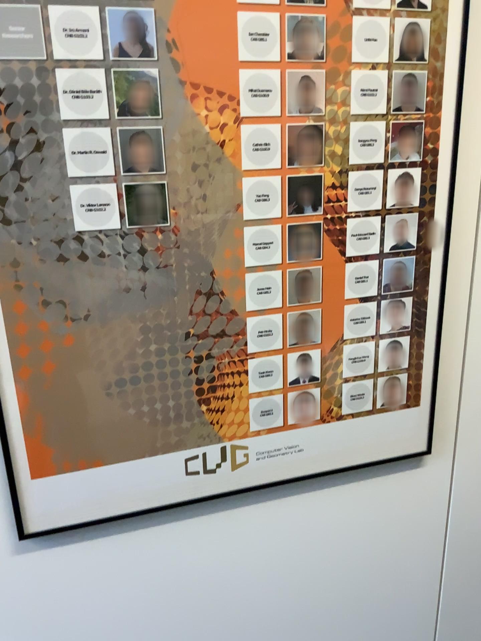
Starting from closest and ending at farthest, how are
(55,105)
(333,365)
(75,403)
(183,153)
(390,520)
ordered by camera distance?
1. (55,105)
2. (183,153)
3. (75,403)
4. (333,365)
5. (390,520)

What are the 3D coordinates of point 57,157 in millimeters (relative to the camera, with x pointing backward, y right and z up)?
(-869, -296, 253)

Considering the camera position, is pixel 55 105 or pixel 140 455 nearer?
pixel 55 105

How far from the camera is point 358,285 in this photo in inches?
43.2

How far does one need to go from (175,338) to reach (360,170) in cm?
48

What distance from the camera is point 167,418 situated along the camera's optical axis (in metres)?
1.05

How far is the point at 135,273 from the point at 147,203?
13cm

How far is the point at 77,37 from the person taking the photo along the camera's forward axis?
0.83m

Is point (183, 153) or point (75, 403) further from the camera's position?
point (75, 403)

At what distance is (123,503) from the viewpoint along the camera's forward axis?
1076mm

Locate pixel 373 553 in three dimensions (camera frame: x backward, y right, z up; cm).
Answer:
(-134, 34, -60)

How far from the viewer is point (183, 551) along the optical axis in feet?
3.85

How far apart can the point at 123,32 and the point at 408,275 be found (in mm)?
710

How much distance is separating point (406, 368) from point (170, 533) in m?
0.63

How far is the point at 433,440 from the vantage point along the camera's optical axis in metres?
1.30

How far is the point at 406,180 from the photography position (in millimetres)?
1064

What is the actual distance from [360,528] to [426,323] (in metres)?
0.54

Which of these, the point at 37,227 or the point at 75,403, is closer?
the point at 37,227

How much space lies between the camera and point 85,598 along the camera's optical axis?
1.13 m

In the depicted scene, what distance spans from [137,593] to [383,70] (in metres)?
1.19

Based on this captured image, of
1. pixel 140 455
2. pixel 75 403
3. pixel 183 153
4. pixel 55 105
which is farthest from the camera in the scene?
pixel 140 455

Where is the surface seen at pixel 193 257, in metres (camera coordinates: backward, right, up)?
(-0.98, -0.09, 0.10)

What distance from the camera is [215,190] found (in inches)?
37.7
